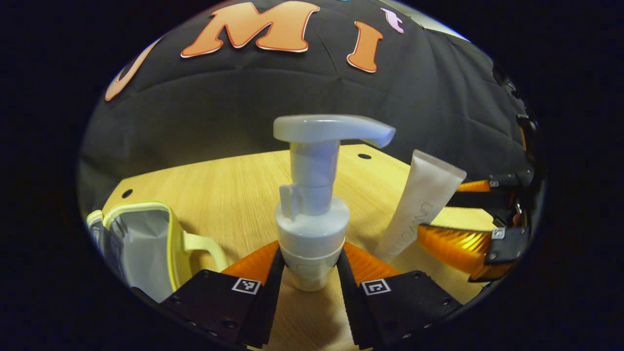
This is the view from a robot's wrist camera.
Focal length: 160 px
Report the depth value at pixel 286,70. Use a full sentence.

The camera is separated from pixel 286,70 by 34.8 centimetres.

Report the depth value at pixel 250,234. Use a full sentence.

The camera is separated from pixel 250,234 by 21.5 centimetres.

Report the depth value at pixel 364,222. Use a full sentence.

The camera is separated from pixel 364,222 by 25.2 centimetres.

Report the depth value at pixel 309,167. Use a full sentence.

The camera is separated from pixel 309,167 by 7.5 centimetres.

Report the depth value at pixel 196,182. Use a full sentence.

The camera is separated from pixel 196,182 by 32.0 centimetres.

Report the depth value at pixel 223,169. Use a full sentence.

The camera is separated from pixel 223,169 by 38.4 centimetres.

